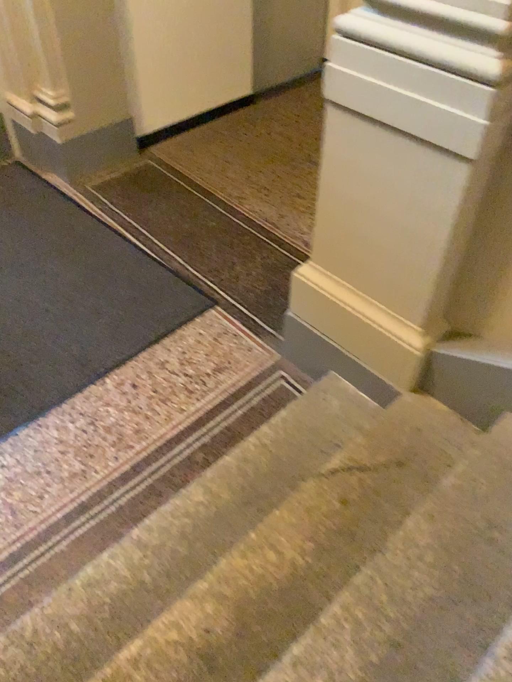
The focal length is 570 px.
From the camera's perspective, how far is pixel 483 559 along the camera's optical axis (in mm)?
1488

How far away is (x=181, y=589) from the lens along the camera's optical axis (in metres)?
1.71

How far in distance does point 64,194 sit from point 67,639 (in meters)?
2.69

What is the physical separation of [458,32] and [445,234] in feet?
1.75

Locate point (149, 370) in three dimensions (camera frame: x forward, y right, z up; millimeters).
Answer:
(2531, -471, -163)

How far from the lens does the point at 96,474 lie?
2154mm

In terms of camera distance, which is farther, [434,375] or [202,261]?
[202,261]

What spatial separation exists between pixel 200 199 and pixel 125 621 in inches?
99.2

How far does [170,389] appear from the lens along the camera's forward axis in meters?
2.46

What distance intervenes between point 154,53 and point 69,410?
2.48 m

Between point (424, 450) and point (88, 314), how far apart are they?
171cm

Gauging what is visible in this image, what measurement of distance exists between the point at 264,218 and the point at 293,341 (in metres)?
1.18

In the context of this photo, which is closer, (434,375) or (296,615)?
(296,615)

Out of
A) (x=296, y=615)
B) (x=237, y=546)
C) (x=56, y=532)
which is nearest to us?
(x=296, y=615)

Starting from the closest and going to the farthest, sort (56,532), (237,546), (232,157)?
(237,546) < (56,532) < (232,157)

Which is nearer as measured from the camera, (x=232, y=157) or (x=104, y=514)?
(x=104, y=514)

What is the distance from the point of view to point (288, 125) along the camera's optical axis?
427 centimetres

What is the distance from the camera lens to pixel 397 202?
5.70 ft

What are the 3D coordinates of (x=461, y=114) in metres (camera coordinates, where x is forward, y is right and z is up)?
(1.44, 0.52, 0.56)

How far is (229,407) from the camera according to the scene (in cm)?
239

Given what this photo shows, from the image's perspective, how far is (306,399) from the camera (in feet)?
7.39

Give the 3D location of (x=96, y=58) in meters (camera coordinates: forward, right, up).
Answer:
(3.35, -0.94, 1.63)

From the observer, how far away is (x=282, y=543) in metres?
1.69
